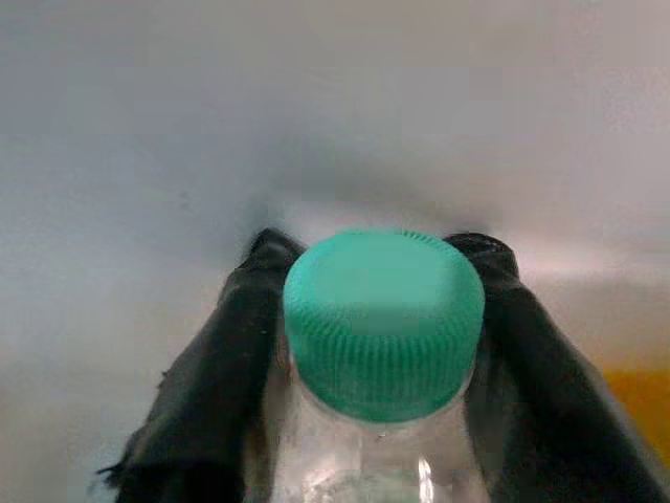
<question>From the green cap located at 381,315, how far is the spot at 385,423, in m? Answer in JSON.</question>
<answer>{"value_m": 0.019}</answer>
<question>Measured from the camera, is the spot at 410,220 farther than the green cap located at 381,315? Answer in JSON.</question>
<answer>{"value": true}</answer>
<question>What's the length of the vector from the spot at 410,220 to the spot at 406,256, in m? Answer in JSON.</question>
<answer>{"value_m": 0.023}</answer>
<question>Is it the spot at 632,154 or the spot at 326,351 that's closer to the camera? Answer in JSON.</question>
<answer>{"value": "spot at 326,351"}</answer>
